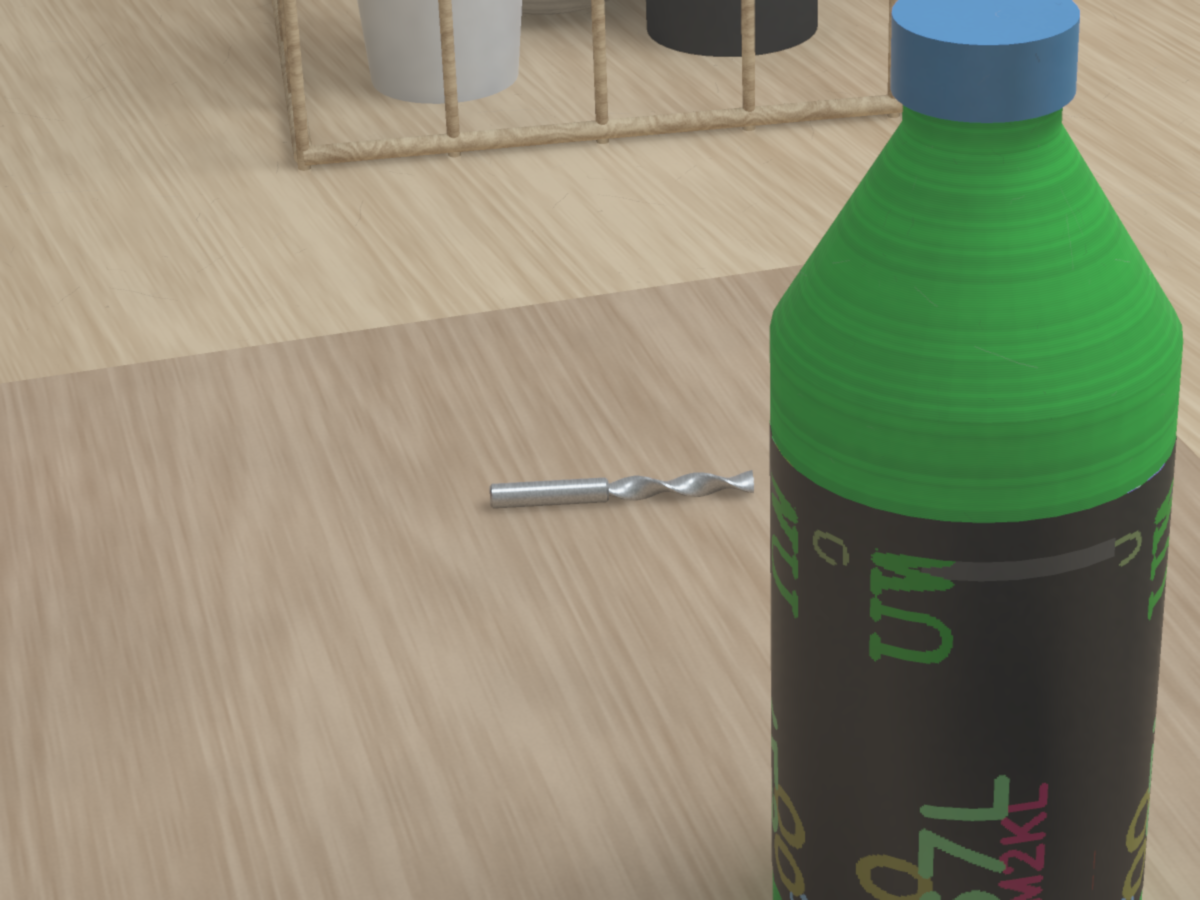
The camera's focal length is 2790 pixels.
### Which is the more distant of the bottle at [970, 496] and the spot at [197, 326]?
the spot at [197, 326]

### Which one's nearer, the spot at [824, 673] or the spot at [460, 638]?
the spot at [824, 673]

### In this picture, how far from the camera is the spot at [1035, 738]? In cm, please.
47.4 cm

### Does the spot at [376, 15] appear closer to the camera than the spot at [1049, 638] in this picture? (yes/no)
no

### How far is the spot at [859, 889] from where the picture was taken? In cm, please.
49.7 cm

